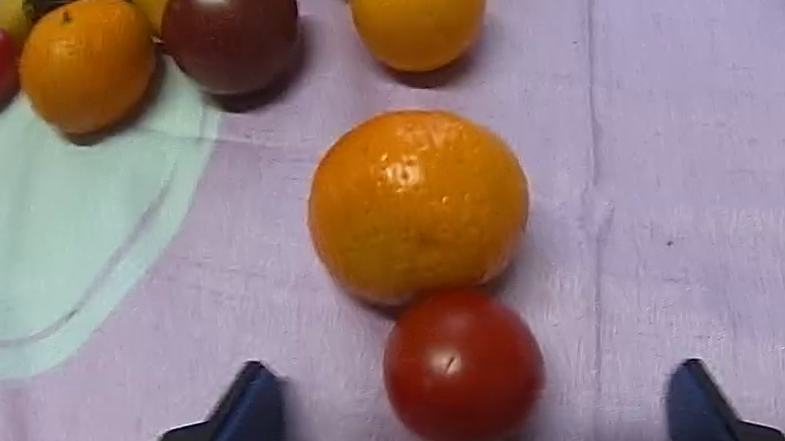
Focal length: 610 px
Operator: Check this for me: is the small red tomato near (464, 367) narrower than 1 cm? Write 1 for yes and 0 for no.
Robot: 0
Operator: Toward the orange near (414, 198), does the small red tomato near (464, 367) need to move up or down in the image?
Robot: up
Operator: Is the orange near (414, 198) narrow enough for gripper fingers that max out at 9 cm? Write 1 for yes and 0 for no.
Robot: 1
